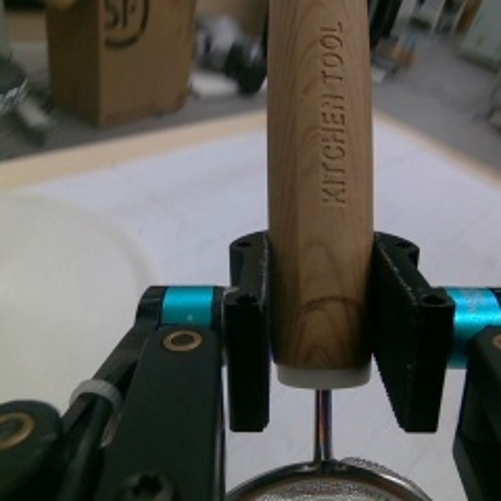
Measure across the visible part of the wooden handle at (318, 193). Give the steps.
Actual size: about 1.9 cm
Edges: (270, 194), (370, 193)
Apparent size = sqrt((370 - 270)^2 + (194 - 193)^2) = 100 px
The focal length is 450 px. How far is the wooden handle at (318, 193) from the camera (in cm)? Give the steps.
Distance = focal length * actual size / apparent size = 450 * 1.9 / 100 = 8.6 cm
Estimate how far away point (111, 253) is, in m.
0.304
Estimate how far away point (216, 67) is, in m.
2.426
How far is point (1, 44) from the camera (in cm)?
161.1
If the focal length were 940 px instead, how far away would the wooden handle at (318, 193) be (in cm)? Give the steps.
Distance = focal length * actual size / apparent size = 940 * 1.9 / 100 = 17.9 cm
